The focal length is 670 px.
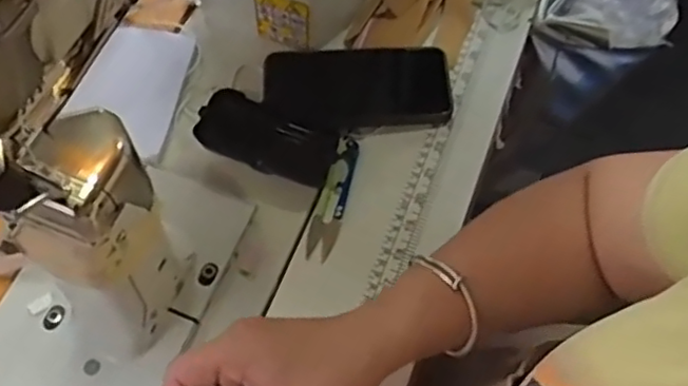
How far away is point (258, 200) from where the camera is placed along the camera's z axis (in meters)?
0.521

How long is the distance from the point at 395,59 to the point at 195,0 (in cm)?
18.7

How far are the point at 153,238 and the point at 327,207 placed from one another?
0.513 feet

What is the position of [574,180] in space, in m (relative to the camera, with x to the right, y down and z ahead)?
(0.147, -0.008, 0.426)

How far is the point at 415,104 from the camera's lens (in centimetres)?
54.6

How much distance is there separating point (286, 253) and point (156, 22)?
0.809ft

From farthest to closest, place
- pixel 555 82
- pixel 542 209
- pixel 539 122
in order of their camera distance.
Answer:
pixel 539 122, pixel 555 82, pixel 542 209

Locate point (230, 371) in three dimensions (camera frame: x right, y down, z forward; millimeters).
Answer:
(-58, 91, 340)

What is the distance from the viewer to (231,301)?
48.4cm

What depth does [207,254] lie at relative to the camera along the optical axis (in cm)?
49.4

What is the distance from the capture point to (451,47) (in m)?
0.581

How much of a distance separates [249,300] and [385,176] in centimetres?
14.1

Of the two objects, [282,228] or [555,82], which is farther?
[555,82]

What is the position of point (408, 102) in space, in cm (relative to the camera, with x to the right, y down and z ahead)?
(5.3, -7.3, 54.5)

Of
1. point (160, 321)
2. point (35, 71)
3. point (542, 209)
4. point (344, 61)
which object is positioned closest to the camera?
point (35, 71)

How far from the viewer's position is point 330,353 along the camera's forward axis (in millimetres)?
354

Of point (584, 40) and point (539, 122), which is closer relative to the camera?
point (584, 40)

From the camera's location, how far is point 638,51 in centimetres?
63.4

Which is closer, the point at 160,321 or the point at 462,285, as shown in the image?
the point at 462,285

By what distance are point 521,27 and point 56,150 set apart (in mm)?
411

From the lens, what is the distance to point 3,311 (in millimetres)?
475

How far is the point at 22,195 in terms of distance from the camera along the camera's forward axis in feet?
0.983

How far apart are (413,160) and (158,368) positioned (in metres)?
0.244
